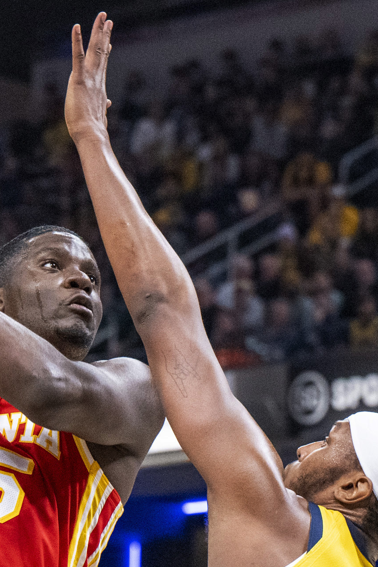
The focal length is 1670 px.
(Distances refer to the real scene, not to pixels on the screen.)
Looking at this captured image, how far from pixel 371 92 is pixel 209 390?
17.6 meters

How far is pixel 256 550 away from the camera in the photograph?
3369mm

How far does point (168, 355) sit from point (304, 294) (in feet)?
44.7

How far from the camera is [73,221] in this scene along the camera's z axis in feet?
70.2

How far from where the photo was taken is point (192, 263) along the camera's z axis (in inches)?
757

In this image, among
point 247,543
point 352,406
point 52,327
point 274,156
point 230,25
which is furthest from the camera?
point 230,25

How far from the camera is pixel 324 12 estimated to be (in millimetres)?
23884

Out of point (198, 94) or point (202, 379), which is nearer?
point (202, 379)

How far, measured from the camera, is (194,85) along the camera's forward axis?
23.2 m

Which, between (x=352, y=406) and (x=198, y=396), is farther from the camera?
(x=352, y=406)

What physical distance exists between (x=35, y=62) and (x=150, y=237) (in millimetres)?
23267

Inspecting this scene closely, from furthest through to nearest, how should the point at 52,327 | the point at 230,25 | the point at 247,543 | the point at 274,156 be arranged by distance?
the point at 230,25
the point at 274,156
the point at 52,327
the point at 247,543

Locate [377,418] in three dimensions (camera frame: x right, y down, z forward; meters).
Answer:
(0.41, 0.30, 3.65)

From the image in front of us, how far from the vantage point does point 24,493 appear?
3.87 metres

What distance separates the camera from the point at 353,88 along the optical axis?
20.8 meters

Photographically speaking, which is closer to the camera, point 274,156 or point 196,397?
point 196,397

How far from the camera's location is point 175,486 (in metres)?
18.7

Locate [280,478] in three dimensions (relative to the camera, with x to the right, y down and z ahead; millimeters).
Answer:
(188, 400, 3417)

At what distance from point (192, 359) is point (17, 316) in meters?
0.69

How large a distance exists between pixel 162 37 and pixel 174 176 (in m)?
4.54

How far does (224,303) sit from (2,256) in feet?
44.4

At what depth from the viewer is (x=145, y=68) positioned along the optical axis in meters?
25.3

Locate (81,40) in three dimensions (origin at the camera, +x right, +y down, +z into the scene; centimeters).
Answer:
(-26, -58, 407)
